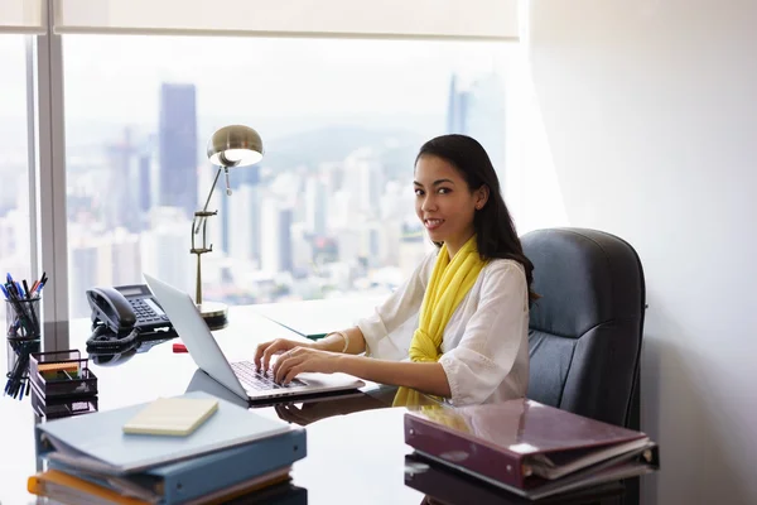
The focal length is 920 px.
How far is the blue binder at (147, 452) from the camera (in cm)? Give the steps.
Edge pixels: (37, 427), (292, 429)
True span ≈ 30.2 cm
Span in the image = √((292 - 37)² + (429 - 427)²) = 255 px
Distance from the camera = focal length × true span / span in the image = 920 × 30.2 / 255 = 109.0 cm
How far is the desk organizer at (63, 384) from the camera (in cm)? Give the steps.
Edge pixels: (64, 350), (64, 417)
True span ≈ 12.1 cm
Span in the image = 417 - 350 = 67 px
Distance from the camera = focal length × true span / span in the image = 920 × 12.1 / 67 = 166.1 cm
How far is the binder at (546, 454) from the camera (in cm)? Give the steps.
Edge pixels: (407, 410), (634, 475)
True span ≈ 28.7 cm
Span in the image = √((634 - 407)² + (475 - 410)²) = 236 px
Distance from the camera = focal length × true span / span in the image = 920 × 28.7 / 236 = 111.9 cm
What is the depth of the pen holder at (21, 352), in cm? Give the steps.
Edge pixels: (23, 299), (20, 399)
True span ≈ 24.6 cm
Span in the image = √((23 - 20)² + (399 - 299)²) = 100 px
Distance from the camera = focal length × true span / span in the image = 920 × 24.6 / 100 = 226.3 cm
